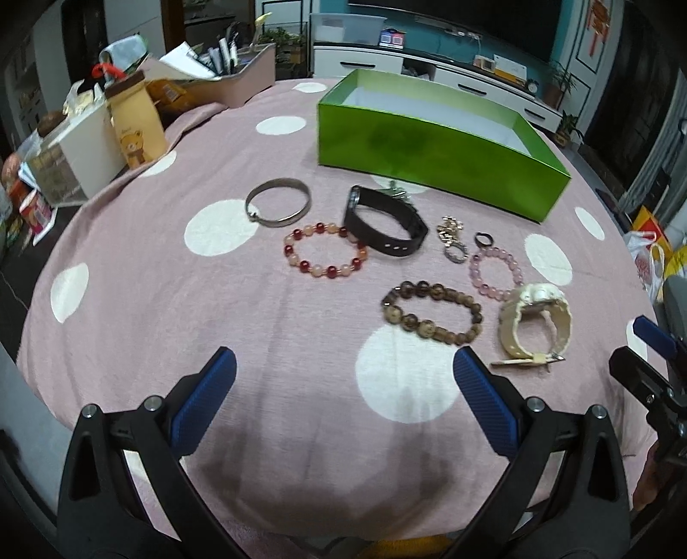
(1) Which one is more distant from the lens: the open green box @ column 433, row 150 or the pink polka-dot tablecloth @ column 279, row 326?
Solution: the open green box
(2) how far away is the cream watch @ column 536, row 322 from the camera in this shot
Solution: ~17.8cm
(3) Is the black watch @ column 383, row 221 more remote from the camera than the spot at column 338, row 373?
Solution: yes
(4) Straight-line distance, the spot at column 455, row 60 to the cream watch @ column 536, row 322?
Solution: ~214.7cm
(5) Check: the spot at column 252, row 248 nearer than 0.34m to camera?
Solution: yes
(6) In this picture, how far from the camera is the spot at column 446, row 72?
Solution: ~134.0cm
